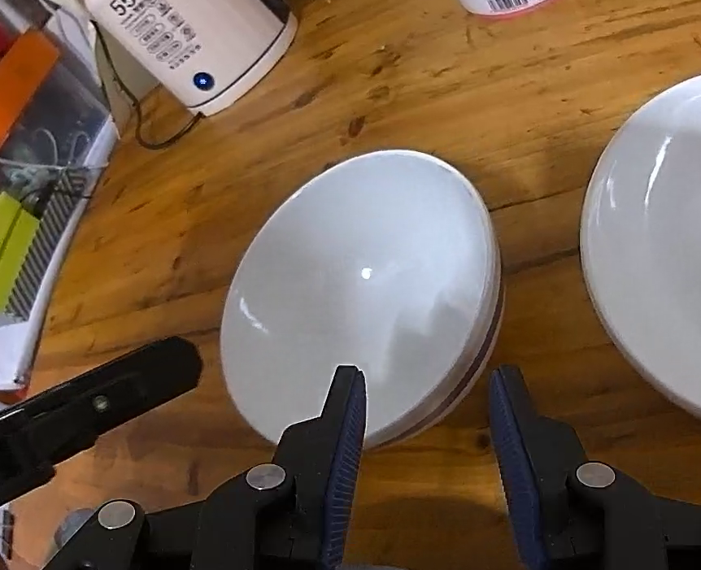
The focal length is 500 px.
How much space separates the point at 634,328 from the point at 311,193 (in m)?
0.133

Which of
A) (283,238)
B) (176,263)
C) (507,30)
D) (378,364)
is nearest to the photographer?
(378,364)

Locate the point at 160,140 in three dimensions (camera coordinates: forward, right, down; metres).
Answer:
(0.516, -0.217, -0.157)

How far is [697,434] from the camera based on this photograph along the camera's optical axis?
13.0 cm

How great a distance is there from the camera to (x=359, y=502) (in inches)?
7.71

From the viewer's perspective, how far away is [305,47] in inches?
16.31

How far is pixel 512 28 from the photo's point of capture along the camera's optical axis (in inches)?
10.59

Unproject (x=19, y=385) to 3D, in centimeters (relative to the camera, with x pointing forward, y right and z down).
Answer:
(52.3, -42.2, 13.2)

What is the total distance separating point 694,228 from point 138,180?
0.510 m

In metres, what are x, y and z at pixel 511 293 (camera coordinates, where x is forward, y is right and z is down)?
(0.196, 0.065, 0.004)

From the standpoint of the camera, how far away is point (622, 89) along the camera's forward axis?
0.670ft

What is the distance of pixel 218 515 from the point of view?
0.240ft

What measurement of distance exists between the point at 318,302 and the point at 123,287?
0.280 metres

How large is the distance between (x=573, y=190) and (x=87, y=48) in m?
0.792

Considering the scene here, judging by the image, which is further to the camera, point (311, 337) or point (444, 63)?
point (444, 63)

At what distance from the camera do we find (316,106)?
350 mm

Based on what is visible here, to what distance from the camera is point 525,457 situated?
0.084 metres

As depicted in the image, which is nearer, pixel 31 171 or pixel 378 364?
pixel 378 364

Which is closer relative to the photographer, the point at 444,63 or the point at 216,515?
the point at 216,515

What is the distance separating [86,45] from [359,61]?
1.923ft

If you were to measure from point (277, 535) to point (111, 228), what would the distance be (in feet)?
1.585

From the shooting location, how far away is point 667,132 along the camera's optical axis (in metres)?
0.122

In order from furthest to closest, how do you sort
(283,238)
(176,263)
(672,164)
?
(176,263)
(283,238)
(672,164)
